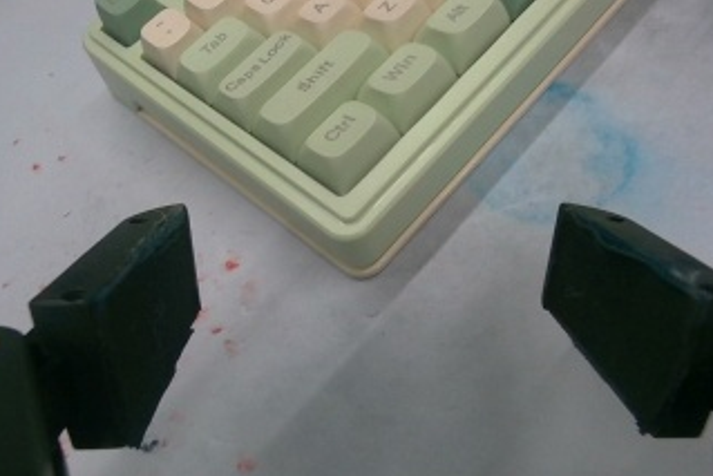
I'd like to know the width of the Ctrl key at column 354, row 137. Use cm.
About 2.2 cm
